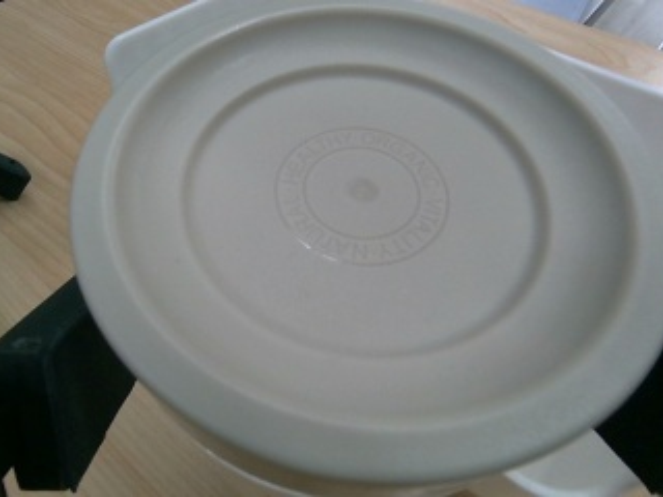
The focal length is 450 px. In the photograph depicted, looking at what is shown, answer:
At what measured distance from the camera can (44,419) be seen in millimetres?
63

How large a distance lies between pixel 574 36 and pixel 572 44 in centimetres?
1.5

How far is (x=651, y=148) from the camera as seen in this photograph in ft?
0.613

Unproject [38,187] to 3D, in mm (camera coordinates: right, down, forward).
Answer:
(-172, -36, 250)

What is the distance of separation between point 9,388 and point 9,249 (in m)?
0.204

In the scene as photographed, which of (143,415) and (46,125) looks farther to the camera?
(46,125)

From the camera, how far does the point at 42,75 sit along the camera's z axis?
1.043 ft

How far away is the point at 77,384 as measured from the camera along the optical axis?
0.227 feet

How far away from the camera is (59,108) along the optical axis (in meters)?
0.295

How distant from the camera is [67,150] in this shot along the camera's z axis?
0.271 m

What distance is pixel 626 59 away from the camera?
373 millimetres

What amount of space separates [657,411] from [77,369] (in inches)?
3.61

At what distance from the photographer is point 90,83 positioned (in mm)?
314

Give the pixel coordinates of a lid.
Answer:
(367,208)

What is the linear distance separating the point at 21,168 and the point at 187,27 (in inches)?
4.75

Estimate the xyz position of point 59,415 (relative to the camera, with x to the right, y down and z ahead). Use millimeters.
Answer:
(-41, 25, 65)

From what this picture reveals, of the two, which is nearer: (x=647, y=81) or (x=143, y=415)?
(x=143, y=415)

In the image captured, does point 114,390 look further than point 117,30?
No
